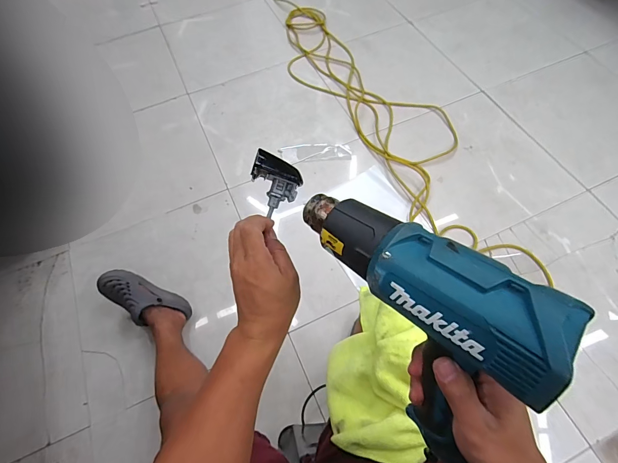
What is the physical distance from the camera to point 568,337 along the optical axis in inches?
7.60

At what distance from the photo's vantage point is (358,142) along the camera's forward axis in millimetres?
1329

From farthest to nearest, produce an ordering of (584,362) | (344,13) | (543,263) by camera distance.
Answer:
(344,13), (543,263), (584,362)

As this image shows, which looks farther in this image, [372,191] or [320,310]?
[372,191]

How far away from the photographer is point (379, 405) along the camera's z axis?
45.9 cm

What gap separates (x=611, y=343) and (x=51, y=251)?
177.5 cm

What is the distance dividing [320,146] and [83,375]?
1.104m

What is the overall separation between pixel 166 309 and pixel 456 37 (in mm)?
1779

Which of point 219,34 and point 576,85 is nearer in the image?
point 576,85

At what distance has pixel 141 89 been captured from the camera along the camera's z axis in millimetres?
1423

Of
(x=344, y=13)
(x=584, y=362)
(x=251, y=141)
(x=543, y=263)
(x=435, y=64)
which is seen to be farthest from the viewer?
(x=344, y=13)

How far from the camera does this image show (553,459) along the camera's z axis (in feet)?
2.896

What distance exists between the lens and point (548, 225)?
111.2 cm

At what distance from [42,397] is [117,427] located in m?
0.243

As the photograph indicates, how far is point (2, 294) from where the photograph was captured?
105.2 centimetres

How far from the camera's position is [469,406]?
0.248 meters

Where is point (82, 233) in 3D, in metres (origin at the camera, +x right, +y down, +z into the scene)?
(-0.782, 0.008, 1.152)

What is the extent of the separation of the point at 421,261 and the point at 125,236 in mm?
1166

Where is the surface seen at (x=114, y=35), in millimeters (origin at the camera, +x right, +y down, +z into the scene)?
(-949, -956, 1626)

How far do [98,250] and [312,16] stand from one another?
58.25 inches

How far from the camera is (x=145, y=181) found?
49.67 inches

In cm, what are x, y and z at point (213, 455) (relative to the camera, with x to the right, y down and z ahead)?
(-8.3, 19.5, 28.9)

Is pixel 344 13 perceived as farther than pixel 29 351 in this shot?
Yes
